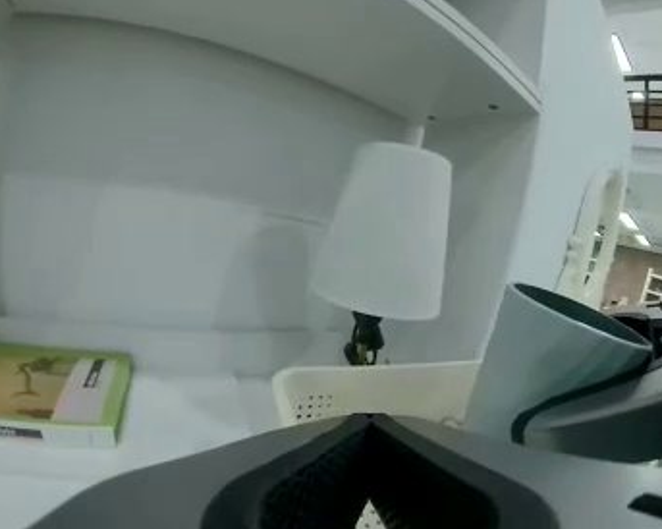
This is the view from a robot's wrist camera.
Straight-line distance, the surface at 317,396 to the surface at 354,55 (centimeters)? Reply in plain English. The actual distance between the surface at 317,396 and the surface at 354,55 is close to 41.4 cm.
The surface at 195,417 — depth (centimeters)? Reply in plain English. The z-distance from the camera to the surface at 195,417 is 34.3 cm.
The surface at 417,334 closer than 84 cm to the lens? Yep.
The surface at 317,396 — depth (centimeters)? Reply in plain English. Along the camera's viewing axis, the surface at 317,396 is 28.8 cm out.
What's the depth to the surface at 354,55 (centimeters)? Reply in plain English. From the viewpoint of this photo, the surface at 354,55 is 33.2 cm away.
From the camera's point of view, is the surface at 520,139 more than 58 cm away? Nope.
